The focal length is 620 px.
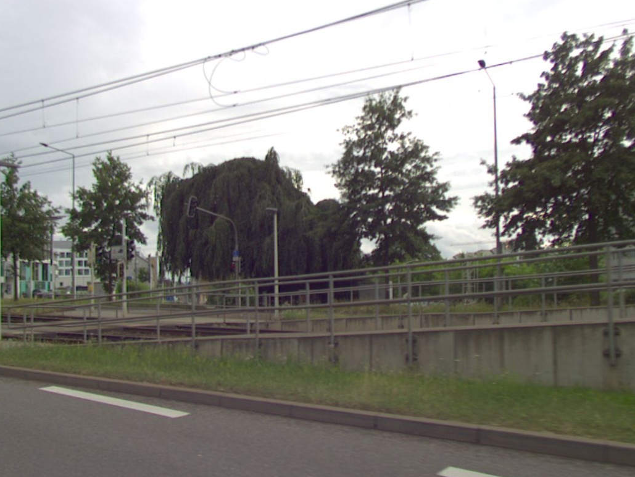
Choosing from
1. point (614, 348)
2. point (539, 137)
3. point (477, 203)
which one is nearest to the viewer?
point (614, 348)

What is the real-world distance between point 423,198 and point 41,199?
109 ft

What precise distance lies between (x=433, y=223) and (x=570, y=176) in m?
8.38

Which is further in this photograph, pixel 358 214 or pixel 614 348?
pixel 358 214

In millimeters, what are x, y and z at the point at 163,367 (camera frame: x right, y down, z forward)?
(-2328, 1888, 9072)

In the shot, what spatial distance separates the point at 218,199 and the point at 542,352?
34.6 m

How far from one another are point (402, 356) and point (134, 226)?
123 feet

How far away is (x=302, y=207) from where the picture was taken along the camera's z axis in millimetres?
38479

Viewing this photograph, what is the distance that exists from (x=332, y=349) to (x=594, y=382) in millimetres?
3392

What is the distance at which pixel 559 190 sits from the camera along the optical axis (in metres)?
29.0

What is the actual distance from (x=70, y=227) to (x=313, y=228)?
16.7m

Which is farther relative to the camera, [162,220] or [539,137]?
[162,220]

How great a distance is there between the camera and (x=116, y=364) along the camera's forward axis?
9.50 meters

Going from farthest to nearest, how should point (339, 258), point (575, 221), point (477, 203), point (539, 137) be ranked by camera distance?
1. point (339, 258)
2. point (477, 203)
3. point (539, 137)
4. point (575, 221)

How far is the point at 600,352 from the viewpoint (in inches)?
288

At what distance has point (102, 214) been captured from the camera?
41.1 meters

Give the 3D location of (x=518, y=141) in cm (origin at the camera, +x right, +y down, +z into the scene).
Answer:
(930, -436, 3006)

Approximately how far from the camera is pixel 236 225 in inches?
1546

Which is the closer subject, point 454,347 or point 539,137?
point 454,347

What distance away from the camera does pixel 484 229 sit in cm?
3102

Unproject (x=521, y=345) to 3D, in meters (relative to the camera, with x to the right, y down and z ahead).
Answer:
(2.48, 1.28, 7.76)

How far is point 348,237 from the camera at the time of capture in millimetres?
34668

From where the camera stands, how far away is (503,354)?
7.83 metres
